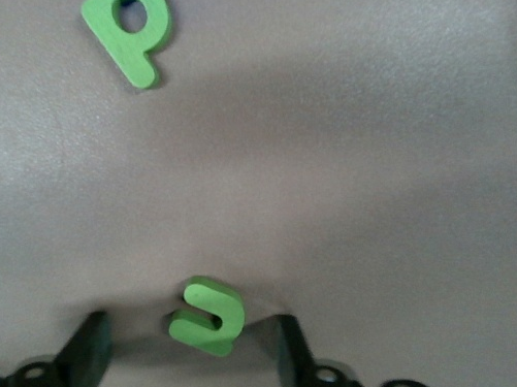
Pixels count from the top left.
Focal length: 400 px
do i go right to grab the small green letter @ 128,49?

No

Up or down relative to the camera picture to get the arm pointing at the small green letter @ 128,49?

up

What distance is the small green letter @ 128,49 from the camera at? [centimetres] Number only.

12.6

